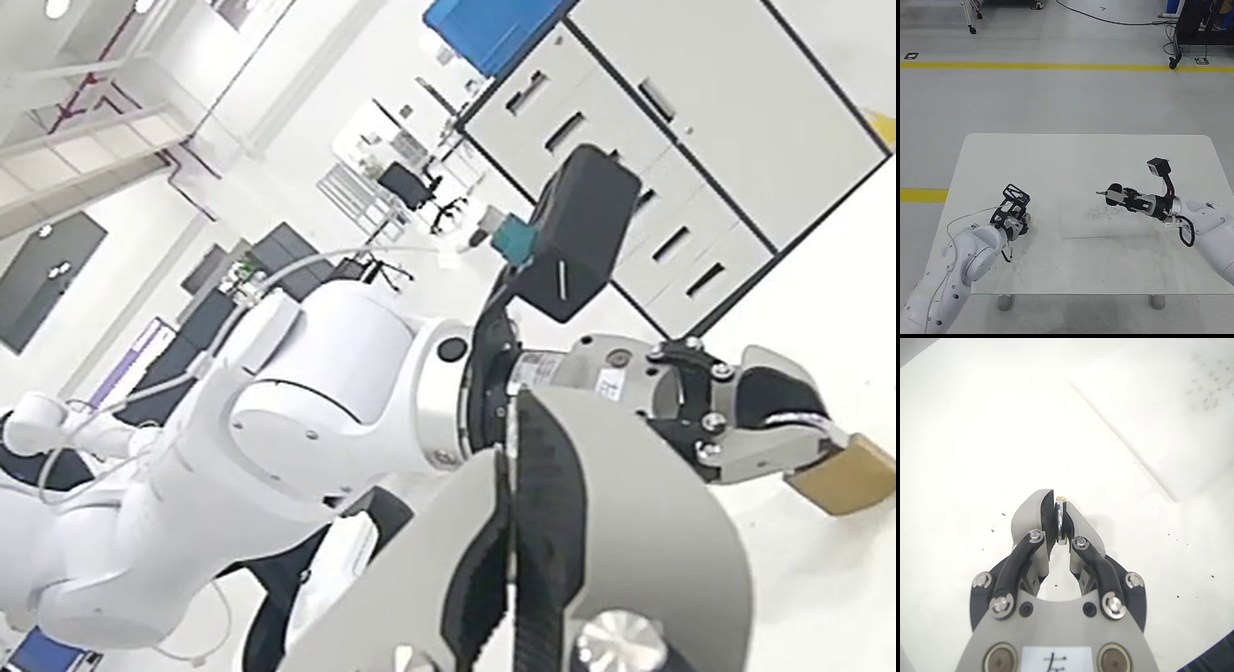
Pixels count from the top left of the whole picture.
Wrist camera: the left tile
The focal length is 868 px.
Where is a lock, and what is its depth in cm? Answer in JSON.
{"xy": [863, 473], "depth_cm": 37.5}
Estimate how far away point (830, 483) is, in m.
0.38
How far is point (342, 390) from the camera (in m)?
0.42
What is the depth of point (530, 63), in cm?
175.7
